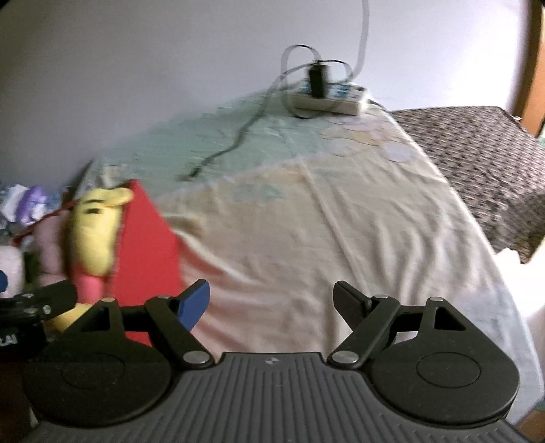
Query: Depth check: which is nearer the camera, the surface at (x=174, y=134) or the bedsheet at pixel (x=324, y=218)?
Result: The bedsheet at pixel (x=324, y=218) sits closer.
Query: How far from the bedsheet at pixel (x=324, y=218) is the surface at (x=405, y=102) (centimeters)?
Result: Roughly 61.9 cm.
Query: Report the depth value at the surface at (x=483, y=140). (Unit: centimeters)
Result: I'd estimate 56.3 cm.
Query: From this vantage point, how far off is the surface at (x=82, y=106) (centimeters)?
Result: Its depth is about 48.3 cm.
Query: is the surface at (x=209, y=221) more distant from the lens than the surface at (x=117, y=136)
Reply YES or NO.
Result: NO
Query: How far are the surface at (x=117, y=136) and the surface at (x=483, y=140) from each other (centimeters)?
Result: ~109.3 cm
